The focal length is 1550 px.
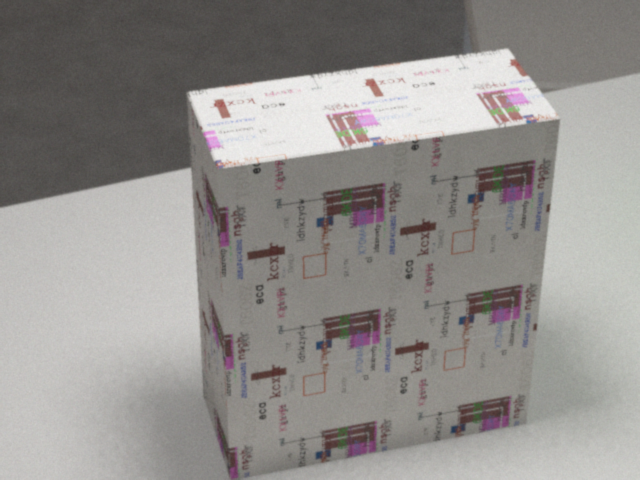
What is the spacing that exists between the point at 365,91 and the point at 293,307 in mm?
104

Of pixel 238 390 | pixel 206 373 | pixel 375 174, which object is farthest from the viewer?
pixel 206 373

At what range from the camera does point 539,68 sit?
206.7 centimetres

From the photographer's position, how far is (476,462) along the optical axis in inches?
30.59

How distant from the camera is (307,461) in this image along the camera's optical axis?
0.772 m

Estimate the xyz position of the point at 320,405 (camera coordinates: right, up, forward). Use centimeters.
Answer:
(0.0, -8.0, 75.2)

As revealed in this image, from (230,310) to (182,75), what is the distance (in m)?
2.295

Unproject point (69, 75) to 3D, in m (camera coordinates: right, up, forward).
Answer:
(-0.478, 0.314, 2.959)

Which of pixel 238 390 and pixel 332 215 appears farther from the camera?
pixel 238 390

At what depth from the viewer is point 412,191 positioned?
0.691 m

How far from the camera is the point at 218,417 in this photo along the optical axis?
2.531 feet

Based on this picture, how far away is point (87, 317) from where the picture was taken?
86.9 cm

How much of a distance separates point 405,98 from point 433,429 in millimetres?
180

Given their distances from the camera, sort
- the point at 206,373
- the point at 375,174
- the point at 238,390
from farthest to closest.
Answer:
the point at 206,373
the point at 238,390
the point at 375,174

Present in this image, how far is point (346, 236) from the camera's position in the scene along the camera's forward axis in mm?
696

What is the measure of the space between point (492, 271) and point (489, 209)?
0.037 m

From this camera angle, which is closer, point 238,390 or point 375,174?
point 375,174

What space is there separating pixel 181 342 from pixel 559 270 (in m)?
0.226

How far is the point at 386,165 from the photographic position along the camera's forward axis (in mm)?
679

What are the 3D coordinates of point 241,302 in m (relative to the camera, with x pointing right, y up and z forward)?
(-0.036, -0.028, 0.702)

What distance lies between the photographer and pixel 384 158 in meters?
0.677

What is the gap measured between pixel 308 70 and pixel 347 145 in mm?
2325
